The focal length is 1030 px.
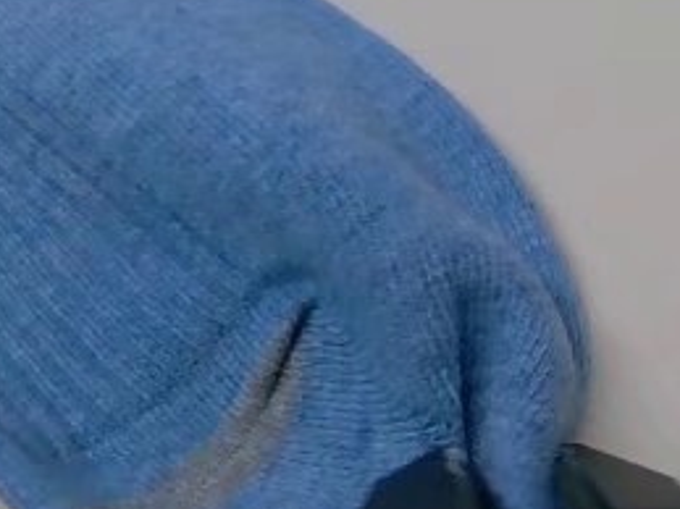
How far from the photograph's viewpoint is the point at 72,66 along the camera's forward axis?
5.36 inches

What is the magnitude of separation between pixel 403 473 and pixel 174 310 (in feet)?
0.13

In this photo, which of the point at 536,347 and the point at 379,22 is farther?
the point at 379,22

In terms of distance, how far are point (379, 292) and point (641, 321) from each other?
1.06 inches

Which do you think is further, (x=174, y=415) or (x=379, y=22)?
(x=379, y=22)

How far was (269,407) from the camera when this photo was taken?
0.348 feet

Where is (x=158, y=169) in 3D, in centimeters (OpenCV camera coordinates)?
(-2.1, -1.0, 12.3)

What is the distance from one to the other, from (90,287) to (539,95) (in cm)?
5.7

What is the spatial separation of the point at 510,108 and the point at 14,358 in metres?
0.06

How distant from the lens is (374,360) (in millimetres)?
103

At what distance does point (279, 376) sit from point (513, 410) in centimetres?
2.6

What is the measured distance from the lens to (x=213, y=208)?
118 mm

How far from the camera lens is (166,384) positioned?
4.42 inches

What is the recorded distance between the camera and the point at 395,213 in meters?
0.11

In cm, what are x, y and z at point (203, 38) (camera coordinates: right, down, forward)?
(-1.7, -2.6, 13.3)

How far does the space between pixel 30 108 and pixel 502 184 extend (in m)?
0.06

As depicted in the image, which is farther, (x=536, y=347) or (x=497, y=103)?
(x=497, y=103)

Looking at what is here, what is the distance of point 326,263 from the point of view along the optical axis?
4.31 inches

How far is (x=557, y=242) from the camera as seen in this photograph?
0.360 ft

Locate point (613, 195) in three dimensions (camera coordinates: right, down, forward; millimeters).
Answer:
(30, -6, 112)

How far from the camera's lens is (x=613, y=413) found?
98mm
